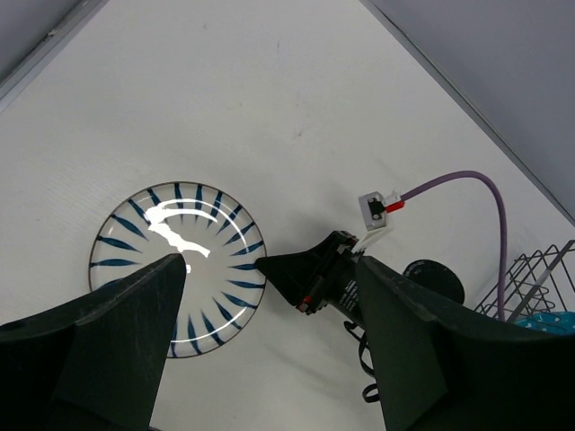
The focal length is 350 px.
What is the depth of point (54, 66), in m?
0.380
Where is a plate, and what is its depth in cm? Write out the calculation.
Position in the image: (190, 219)
Edge pixels: (120, 206), (249, 319)
Span in the image = √((249 - 120)² + (319 - 206)²) = 171 px
Physical span ≈ 20.5 cm
Depth = focal length × physical span / span in the image = 350 × 20.5 / 171 = 42.0 cm
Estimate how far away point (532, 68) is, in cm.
59.8
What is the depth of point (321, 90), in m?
0.531
